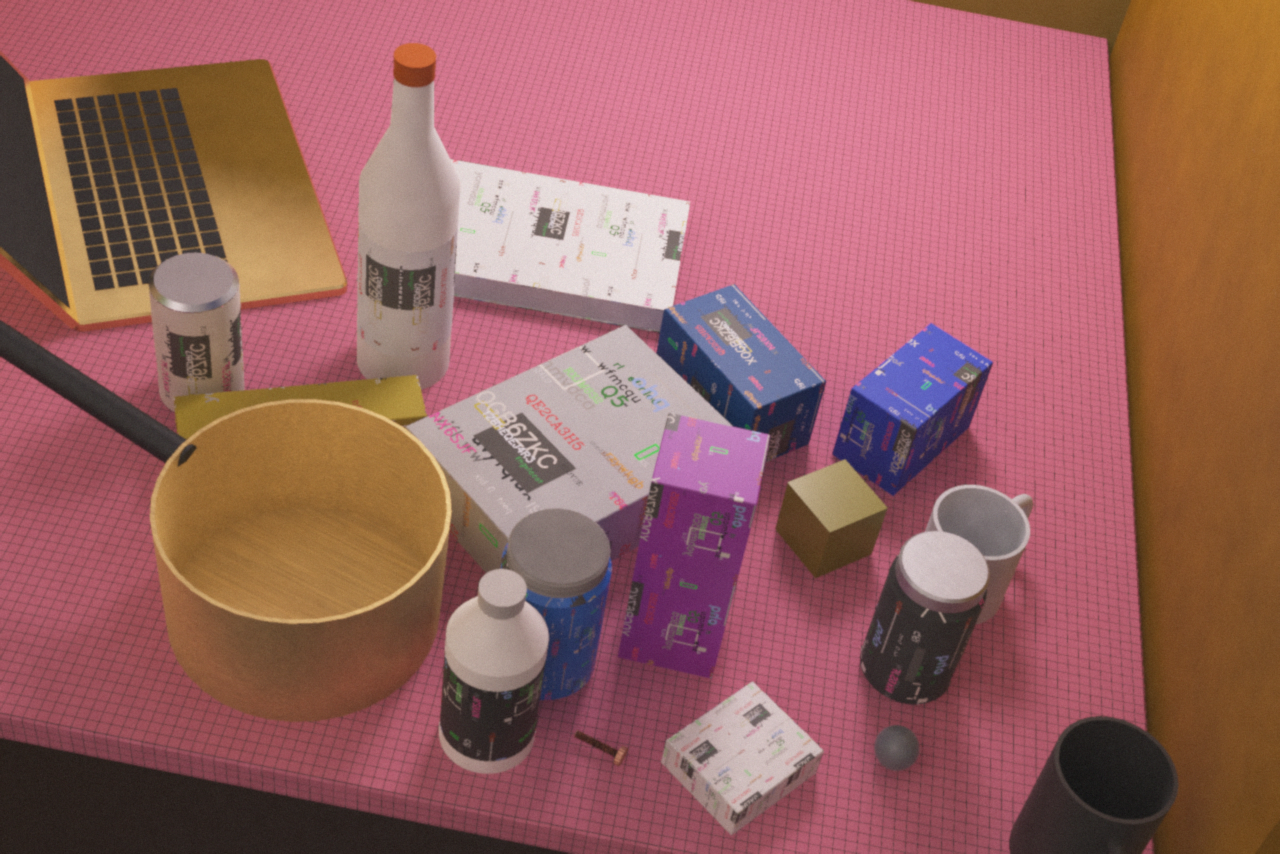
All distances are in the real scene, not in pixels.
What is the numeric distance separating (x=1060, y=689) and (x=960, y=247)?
0.501 meters

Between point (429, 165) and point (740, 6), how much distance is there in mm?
701

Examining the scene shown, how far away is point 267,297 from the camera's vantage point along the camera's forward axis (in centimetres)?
149.3

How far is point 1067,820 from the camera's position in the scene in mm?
1144

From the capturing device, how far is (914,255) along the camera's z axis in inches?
65.10

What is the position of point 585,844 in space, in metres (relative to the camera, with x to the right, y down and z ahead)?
(-0.037, 0.281, 1.201)

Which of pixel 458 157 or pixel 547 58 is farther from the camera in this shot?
pixel 547 58

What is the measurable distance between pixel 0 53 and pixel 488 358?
54.7 centimetres

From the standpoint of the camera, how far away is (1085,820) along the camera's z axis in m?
1.132

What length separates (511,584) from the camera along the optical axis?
1124 mm

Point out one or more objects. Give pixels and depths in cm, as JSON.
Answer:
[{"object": "can", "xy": [196, 326], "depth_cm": 132.8}, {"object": "laptop", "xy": [156, 188], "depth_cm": 156.8}]

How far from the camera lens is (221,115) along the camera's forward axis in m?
1.651

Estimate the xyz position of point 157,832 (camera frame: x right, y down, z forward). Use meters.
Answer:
(-0.594, 0.499, 2.197)

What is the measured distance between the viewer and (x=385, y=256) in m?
1.351

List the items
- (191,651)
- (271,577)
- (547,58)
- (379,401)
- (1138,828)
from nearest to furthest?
(1138,828) → (191,651) → (271,577) → (379,401) → (547,58)

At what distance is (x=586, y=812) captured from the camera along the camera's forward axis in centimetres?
120.3

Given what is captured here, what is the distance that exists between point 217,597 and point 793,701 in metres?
0.421

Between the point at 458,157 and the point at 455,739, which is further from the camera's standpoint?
the point at 458,157
